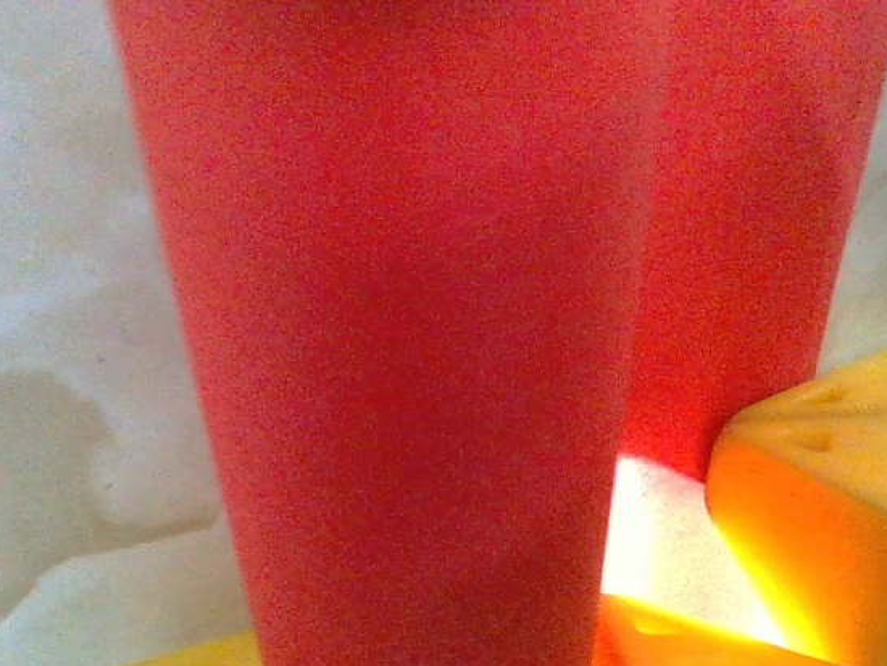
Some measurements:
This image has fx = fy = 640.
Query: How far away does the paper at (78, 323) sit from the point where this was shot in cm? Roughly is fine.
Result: about 6 centimeters
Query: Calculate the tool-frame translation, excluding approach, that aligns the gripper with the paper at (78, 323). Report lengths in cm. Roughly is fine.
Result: 4 centimeters left, 5 centimeters up
